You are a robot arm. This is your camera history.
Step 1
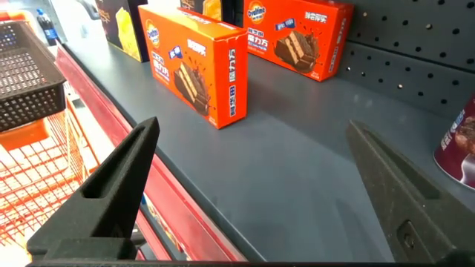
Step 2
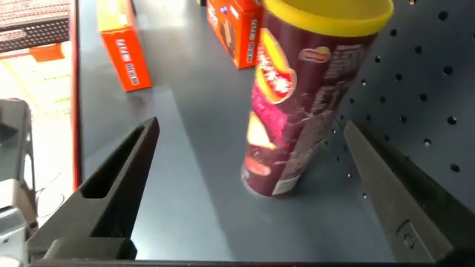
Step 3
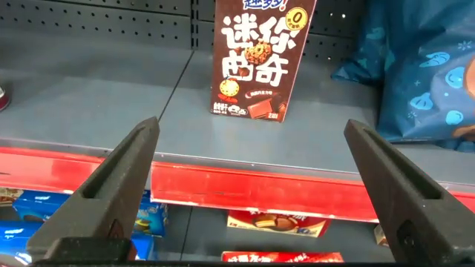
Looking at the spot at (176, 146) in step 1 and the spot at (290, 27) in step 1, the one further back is the spot at (290, 27) in step 1.
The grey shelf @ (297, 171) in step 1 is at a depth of 23.0 centimetres.
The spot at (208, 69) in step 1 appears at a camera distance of 23.6 centimetres.
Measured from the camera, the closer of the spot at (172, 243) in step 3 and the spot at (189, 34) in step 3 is the spot at (189, 34) in step 3.
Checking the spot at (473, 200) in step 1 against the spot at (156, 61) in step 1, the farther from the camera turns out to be the spot at (156, 61) in step 1.
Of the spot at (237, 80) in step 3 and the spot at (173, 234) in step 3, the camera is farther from the spot at (173, 234) in step 3.
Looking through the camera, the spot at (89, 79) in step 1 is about 36.1 centimetres away.
